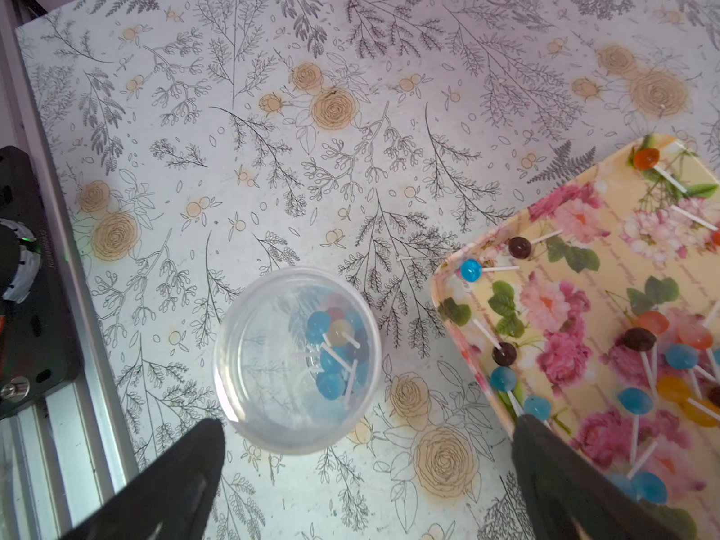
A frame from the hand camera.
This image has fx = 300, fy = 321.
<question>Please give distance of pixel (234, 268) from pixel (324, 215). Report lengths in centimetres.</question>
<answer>7.8</answer>
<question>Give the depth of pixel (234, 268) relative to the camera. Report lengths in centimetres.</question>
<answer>23.2</answer>
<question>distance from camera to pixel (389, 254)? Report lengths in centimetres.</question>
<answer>22.5</answer>
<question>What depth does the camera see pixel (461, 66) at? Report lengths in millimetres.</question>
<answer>257</answer>
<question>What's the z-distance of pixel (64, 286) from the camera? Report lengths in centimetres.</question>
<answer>23.5</answer>
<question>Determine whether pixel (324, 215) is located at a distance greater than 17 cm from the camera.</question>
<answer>yes</answer>
